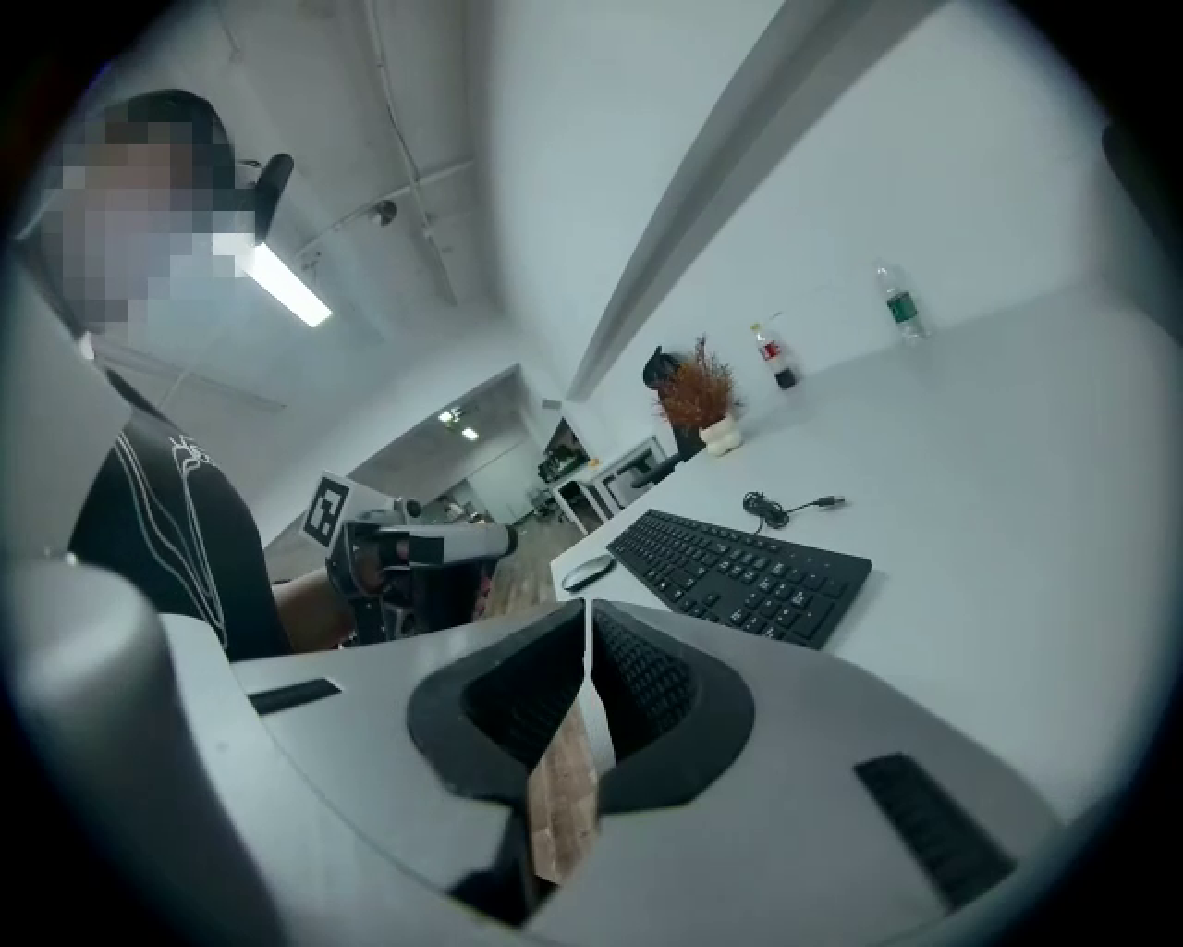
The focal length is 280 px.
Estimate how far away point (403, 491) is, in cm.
469.5
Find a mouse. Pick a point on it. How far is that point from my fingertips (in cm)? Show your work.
Where the fingertips would meet: pixel (573, 599), depth ~ 10.7 cm
Mouse: pixel (588, 572), depth ~ 50.9 cm
Forward = object depth - fingertip depth = 50.9 - 10.7 = 40.2 cm
Right of the fingertips ~ 0.3 cm
Down from the fingertips ~ 14.4 cm
Straight-line distance = sqrt(forward**2 + right**2 + down**2) = sqrt(40.2**2 + 0.3**2 + 14.4**2) = 42.7 cm
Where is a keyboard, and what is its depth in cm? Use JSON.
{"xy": [740, 572], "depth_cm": 25.3}
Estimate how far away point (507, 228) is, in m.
1.575
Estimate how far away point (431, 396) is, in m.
2.715
